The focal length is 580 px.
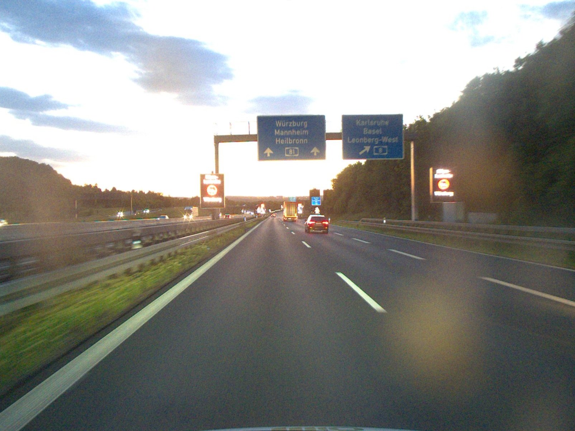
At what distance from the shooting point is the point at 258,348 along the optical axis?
21.9 ft

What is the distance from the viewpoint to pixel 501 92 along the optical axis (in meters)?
42.5

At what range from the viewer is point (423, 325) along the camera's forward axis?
8.14 meters

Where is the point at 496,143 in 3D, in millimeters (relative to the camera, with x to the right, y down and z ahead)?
(15615, -5152, 43349)

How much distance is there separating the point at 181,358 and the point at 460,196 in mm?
42029

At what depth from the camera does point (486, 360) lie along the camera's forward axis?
6.21 meters

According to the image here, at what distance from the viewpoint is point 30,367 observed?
601cm

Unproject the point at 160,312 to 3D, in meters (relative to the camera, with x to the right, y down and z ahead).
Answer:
(-1.98, 1.44, 9.07)

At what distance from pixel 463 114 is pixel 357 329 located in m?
46.2

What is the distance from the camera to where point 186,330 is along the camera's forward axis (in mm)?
7607

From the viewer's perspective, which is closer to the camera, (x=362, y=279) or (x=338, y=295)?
(x=338, y=295)

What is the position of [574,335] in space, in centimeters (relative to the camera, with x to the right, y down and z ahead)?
(372, 148, 753)

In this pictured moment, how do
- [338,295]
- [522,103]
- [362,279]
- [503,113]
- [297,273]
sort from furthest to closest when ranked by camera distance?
[503,113] → [522,103] → [297,273] → [362,279] → [338,295]

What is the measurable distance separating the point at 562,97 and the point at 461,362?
30372 mm

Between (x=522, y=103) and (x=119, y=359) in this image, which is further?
(x=522, y=103)

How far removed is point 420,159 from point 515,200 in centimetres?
1535

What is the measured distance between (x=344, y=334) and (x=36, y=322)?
415 cm

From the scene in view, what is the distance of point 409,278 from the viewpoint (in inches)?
560

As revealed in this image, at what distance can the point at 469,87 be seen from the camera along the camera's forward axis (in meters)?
48.4

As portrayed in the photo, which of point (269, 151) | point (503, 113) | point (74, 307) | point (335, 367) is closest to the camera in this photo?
point (335, 367)

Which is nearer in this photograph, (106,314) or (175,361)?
(175,361)

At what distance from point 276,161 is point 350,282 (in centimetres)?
3364

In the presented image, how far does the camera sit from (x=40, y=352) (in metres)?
6.29
